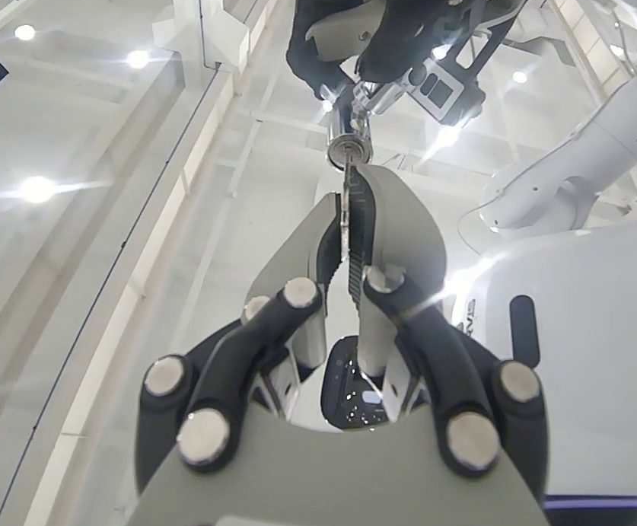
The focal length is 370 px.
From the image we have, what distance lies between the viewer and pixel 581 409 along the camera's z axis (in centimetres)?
29.6

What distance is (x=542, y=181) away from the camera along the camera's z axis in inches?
18.84

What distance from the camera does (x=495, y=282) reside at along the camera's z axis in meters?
0.391

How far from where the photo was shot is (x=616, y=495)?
278 mm

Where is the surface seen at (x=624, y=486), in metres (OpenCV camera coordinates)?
(0.222, 0.163, 0.273)

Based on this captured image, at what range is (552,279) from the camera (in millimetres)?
348

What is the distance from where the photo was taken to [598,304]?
30.9cm

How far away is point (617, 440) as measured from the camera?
0.276m

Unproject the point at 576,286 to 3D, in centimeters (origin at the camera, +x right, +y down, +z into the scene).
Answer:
(23.5, 2.2, 32.8)

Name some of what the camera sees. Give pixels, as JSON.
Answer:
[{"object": "key", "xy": [345, 220]}]

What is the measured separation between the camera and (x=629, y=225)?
0.322 metres
